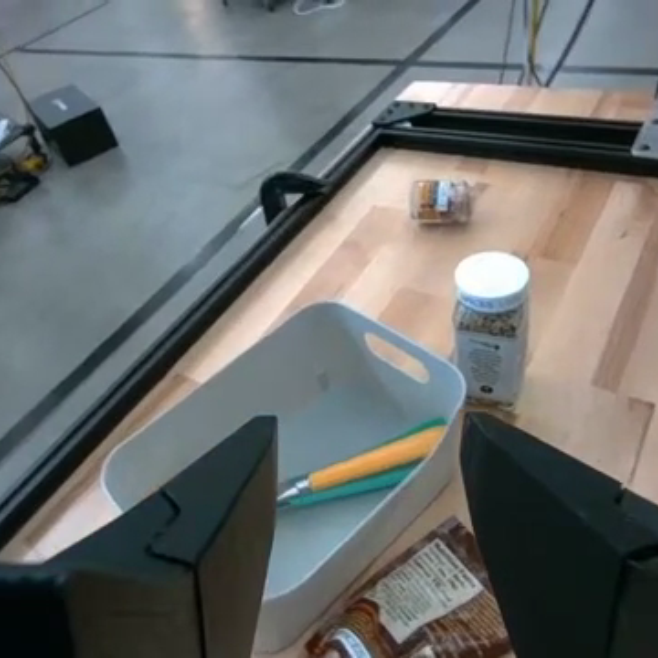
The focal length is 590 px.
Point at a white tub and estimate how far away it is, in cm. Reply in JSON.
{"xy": [313, 430], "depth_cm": 43.5}
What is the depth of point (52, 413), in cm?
173.8
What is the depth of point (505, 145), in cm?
64.2
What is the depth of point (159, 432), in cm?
37.7
